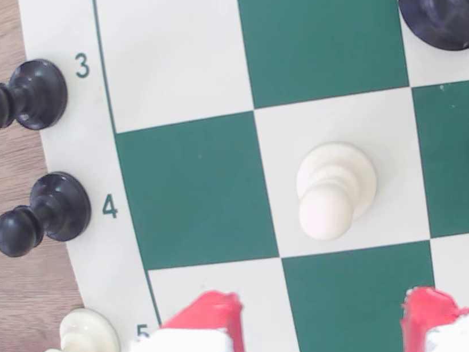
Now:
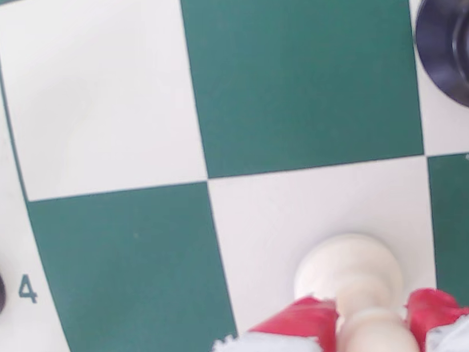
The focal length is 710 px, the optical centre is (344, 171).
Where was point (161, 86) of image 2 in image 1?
[220, 43]
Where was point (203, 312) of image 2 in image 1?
[248, 216]
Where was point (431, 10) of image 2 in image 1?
out of view
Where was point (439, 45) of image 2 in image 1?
[414, 5]
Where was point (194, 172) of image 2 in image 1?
[244, 104]
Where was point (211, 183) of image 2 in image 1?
[256, 112]
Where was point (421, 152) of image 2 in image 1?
[407, 84]
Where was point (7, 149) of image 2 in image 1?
[101, 93]
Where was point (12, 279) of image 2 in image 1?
[98, 199]
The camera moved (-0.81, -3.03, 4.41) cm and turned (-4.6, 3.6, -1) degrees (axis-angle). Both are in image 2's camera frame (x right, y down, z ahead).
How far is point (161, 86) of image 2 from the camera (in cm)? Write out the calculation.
Same point in image 1: (220, 43)
Lens distortion: too large to triangulate
Estimated depth ≈ 11.7 cm
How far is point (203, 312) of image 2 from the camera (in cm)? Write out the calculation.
Same point in image 1: (248, 216)
Lens distortion: too large to triangulate
Estimated depth ≈ 13.0 cm
